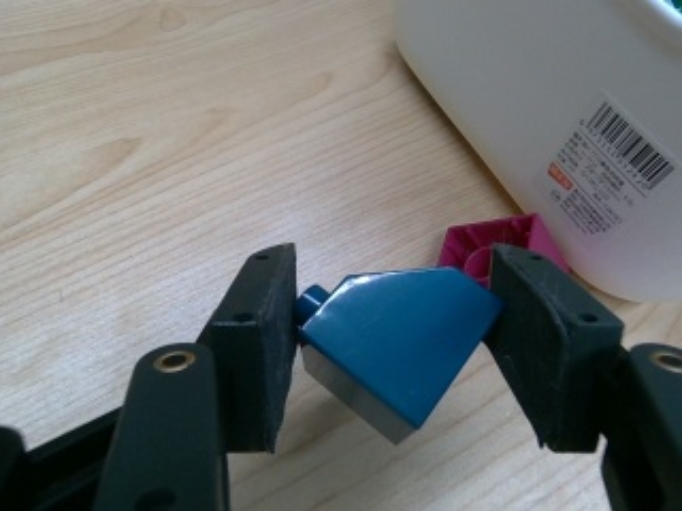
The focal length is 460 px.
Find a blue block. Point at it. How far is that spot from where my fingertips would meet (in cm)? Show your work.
Where the fingertips would meet: pixel (387, 286), depth: about 11.4 cm
Blue block: pixel (393, 333), depth: about 8.8 cm
Ahead = object depth - fingertip depth = 8.8 - 11.4 = -2.6 cm
Right of the fingertips: about -0.1 cm
Down from the fingertips: about 0.7 cm
Distance = sqrt(ahead^2 + right^2 + down^2) = sqrt((-2.6)^2 + (-0.1)^2 + 0.7^2) = 2.7 cm
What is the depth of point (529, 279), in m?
0.085
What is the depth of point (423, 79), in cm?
18.8
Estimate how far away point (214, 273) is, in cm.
15.0
